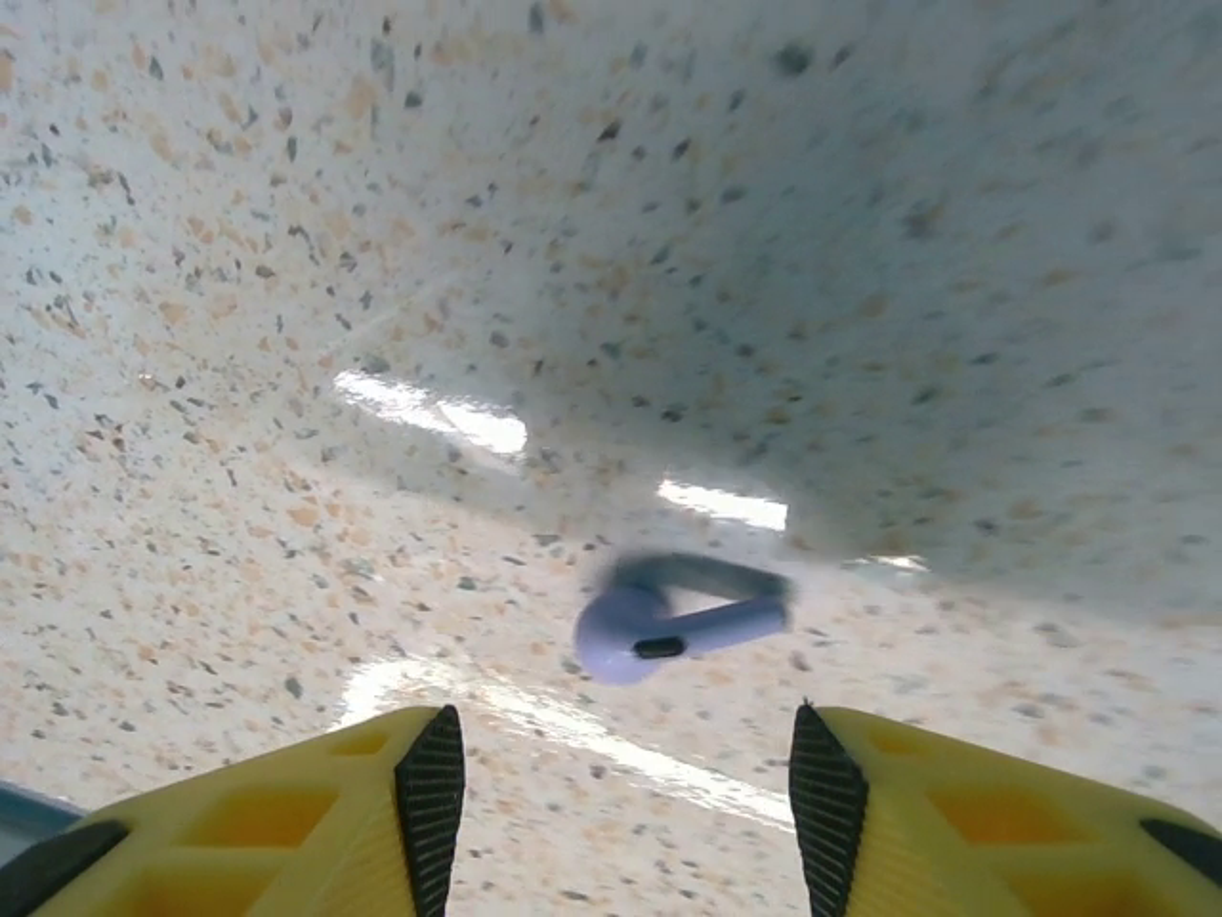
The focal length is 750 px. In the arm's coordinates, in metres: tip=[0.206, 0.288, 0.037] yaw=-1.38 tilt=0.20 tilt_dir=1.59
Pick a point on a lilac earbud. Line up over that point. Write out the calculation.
Lilac earbud: pixel (631, 629)
Going straight down, the gripper lands at: (653, 633)
Offset right in the picture ≈ -0.004 m
Offset up in the picture ≈ 0.000 m
Picture right, in the arm's axes = (cos(yaw), sin(yaw)) = (cos(-1.38), sin(-1.38)) = (0.190, -0.982)
Picture up, in the arm's axes = (-sin(yaw), cos(yaw)) = (0.982, 0.190)
Move = offset right · picture right + offset up · picture up = -0.004 · (0.190, -0.982) + 0.000 · (0.982, 0.190) = (-0.001, 0.004) m
Target = tip + move = (0.206, 0.288) + (-0.001, 0.004) = (0.205, 0.292) m
Distance to move = √((-0.001)² + 0.004²) = 0.004 m
Lined up before moving (within 0.02 m)? 0.004 < 0.02, so yes
